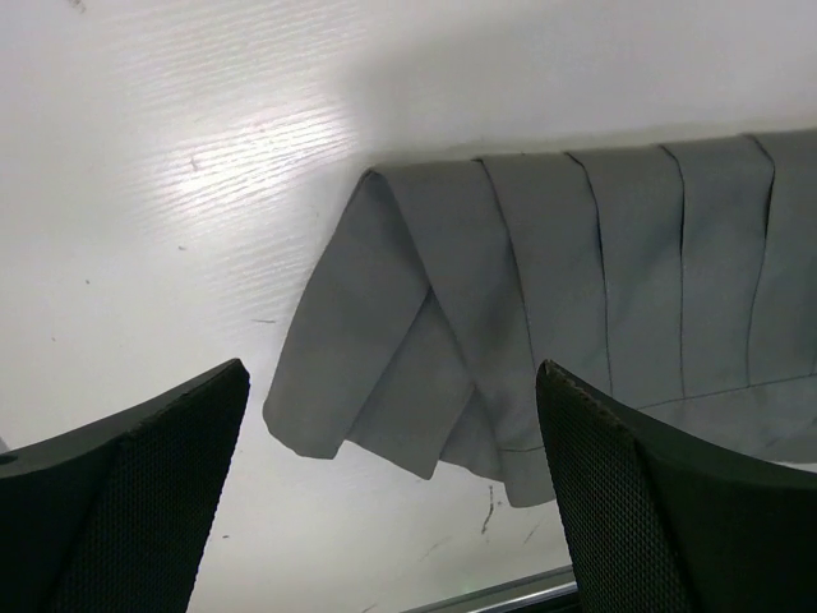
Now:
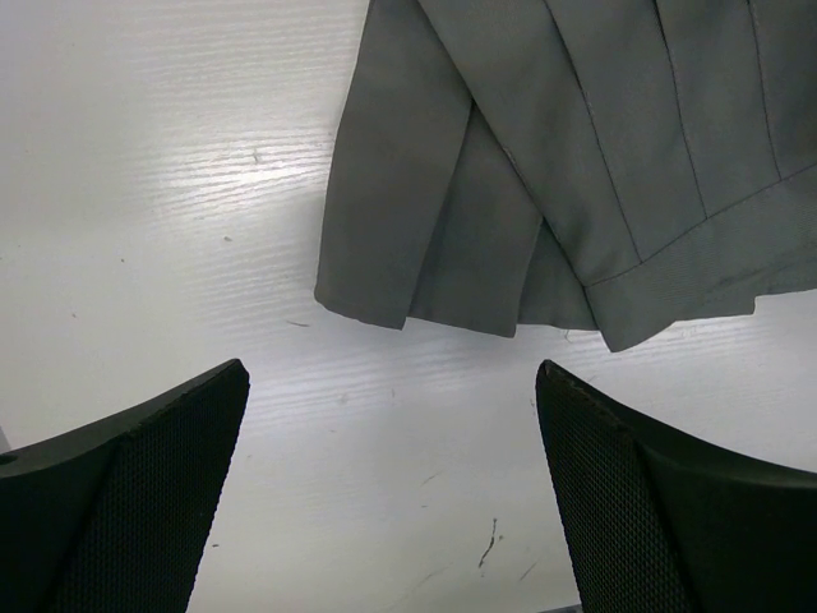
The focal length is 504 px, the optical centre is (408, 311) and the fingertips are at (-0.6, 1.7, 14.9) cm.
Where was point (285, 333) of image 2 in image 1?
[255, 332]
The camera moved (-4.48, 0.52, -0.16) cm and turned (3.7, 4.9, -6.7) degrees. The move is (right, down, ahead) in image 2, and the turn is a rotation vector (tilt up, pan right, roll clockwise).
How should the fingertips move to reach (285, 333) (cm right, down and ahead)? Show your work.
Same point in image 1: (255, 332)
Lens distortion: small
Corrected for the turn = (255, 332) rotated by (-3.7, -4.9, 6.7) degrees = (203, 345)
Disparity in x = 203 - 285 = -82 px
Pixels from centre = 203 - 408 = -205 px
Depth = (focal length * move right - pixels from centre * move ahead) / disparity = (504 * (-4.48) - (-205) * (-0.16)) / (-82) = (-2257.92 - 32.8) / (-82) = -2290.72 / (-82) = 27.9 cm
Right of the camera = (x - centre x) * depth / focal length = (285 - 408) * 27.9 / 504 = -6.8 cm
Down from the camera = (y - centre y) * depth / focal length = (333 - 311) * 27.9 / 504 = 1.2 cm
Offset = (right, down, depth) - fingertips = (-6.8, 1.2, 27.9) - (-0.6, 1.7, 14.9) = (-6.2, -0.5, 13.0) cm
Would the fingertips close on that exact spot? no
